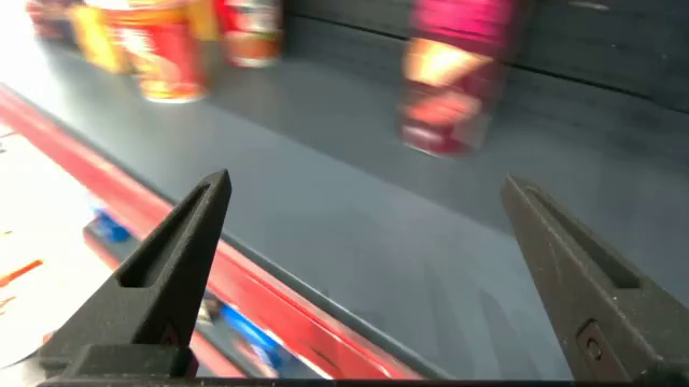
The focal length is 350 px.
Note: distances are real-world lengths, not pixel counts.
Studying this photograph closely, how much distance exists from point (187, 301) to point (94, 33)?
515mm

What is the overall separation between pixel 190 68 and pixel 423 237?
32.6cm

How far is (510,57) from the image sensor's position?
1.275 feet

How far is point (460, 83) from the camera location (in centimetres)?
30.2

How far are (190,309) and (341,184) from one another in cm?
23.9

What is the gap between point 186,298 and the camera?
0.291 feet

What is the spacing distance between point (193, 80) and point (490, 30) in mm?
326

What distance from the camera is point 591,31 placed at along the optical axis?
1.105ft

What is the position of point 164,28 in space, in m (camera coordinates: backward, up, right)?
(-0.365, 0.171, -0.185)

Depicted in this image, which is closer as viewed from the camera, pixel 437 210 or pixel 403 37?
pixel 437 210

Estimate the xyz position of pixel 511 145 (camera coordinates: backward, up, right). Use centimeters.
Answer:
(-35.5, 4.8, 17.3)

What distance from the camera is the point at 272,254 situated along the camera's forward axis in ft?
0.905

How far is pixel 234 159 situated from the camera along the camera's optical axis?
34.8cm

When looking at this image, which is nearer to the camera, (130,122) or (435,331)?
(435,331)

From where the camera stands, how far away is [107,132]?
382 mm

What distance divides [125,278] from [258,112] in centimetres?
34.3

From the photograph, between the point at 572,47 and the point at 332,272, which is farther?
the point at 572,47

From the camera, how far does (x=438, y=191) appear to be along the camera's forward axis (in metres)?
0.316

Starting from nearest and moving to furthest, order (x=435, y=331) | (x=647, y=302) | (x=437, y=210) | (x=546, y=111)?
(x=647, y=302)
(x=435, y=331)
(x=437, y=210)
(x=546, y=111)

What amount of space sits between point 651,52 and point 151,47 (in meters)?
0.496

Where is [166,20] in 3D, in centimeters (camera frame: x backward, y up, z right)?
(-36.1, 17.7, -18.0)

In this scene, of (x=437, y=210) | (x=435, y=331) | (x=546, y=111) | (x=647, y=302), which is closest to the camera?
(x=647, y=302)

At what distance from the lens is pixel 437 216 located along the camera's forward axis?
29.8 cm
